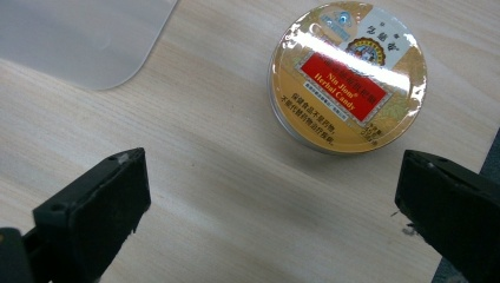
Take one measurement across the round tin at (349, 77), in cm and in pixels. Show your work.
True size ≈ 7.1 cm
Edge pixels: (269, 77), (426, 77)
Size in pixels = 426 - 269 = 157 px
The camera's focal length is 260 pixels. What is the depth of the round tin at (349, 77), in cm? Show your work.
Depth = focal length · true size / size in pixels = 260 · 7.1 / 157 = 11.8 cm
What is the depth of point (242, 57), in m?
0.141
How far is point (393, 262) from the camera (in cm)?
13.3
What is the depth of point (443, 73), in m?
0.140
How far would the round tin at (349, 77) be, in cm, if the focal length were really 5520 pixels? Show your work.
Depth = focal length · true size / size in pixels = 5520 · 7.1 / 157 = 249.6 cm
